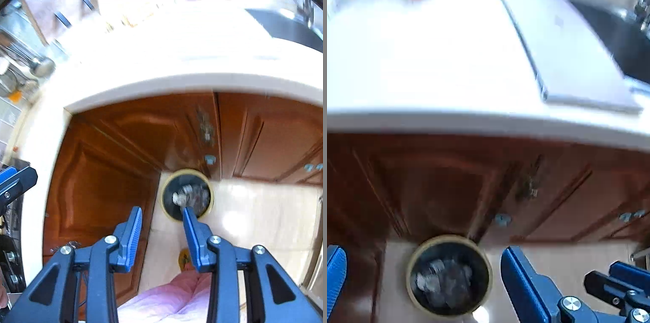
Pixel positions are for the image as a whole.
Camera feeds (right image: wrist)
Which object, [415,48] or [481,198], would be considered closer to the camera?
[415,48]

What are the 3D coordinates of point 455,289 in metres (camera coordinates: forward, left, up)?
(0.812, 0.097, -0.437)

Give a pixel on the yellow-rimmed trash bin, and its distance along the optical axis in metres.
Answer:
(449, 275), 0.835 metres

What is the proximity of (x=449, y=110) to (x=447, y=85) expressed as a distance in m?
0.038

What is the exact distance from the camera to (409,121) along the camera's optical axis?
0.297 meters

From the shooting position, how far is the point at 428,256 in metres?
0.783

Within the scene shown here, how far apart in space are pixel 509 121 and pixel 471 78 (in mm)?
72

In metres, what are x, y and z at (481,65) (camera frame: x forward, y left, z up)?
(0.334, 0.005, 0.128)

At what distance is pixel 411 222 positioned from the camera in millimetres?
691

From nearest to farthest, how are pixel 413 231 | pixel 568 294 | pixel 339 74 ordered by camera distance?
pixel 339 74, pixel 413 231, pixel 568 294

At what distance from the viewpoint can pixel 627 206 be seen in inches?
24.74

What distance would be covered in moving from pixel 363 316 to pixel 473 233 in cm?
41.0

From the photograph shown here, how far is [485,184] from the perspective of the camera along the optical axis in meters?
0.464

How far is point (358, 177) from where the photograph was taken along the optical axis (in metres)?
0.433

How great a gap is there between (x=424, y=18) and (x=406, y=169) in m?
0.263

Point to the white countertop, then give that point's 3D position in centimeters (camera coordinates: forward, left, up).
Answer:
(405, 65), at (31.8, 10.4, 13.0)

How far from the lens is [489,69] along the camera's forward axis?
13.05 inches

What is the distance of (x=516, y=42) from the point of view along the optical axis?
1.237 ft

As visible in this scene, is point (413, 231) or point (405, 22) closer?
point (405, 22)
